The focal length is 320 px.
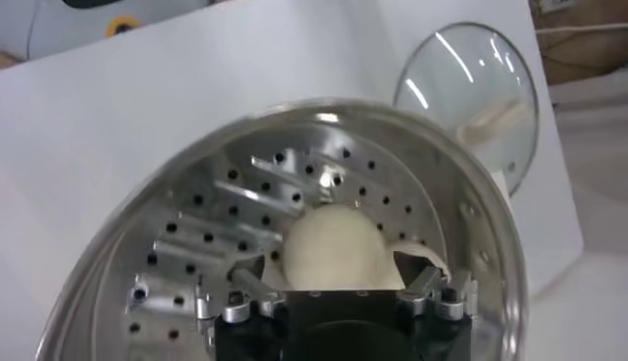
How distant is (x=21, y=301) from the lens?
0.980ft

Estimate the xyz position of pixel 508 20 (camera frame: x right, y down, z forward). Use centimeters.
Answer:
(30.7, -26.6, 51.1)

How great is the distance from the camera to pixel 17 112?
0.949 ft

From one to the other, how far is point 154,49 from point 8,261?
0.241 metres

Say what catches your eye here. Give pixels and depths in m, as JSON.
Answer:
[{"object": "bun", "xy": [336, 248], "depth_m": 0.250}]

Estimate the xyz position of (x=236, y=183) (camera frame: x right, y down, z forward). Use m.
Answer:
(-0.055, -0.002, 0.225)

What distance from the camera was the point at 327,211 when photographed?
247 millimetres

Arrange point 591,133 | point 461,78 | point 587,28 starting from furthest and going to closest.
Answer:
point 587,28 → point 591,133 → point 461,78

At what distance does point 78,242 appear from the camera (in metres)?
0.312

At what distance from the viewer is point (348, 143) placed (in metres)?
0.255

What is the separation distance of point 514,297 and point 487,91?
37.0 cm

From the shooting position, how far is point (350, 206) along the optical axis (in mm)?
259

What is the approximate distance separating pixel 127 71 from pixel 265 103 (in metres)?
0.142

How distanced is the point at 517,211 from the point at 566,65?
1137 millimetres

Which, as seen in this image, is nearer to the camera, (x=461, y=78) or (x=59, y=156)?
(x=59, y=156)

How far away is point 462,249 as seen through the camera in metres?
0.282

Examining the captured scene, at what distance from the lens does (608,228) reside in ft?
2.160

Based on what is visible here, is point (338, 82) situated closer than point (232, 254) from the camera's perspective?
No
